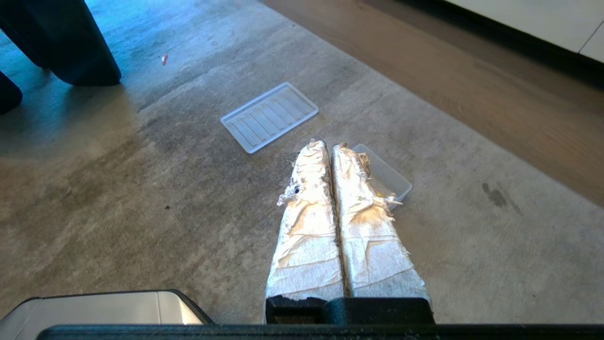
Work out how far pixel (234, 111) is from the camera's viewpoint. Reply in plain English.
The distance from the camera to pixel (234, 111) is 39.5 inches.
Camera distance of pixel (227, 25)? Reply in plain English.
Looking through the camera, pixel (227, 25) is about 51.5 inches away.
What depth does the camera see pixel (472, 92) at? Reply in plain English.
The picture puts pixel (472, 92) at a depth of 39.3 inches.
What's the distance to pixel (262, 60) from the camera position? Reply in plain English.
The depth of pixel (262, 60) is 45.3 inches.
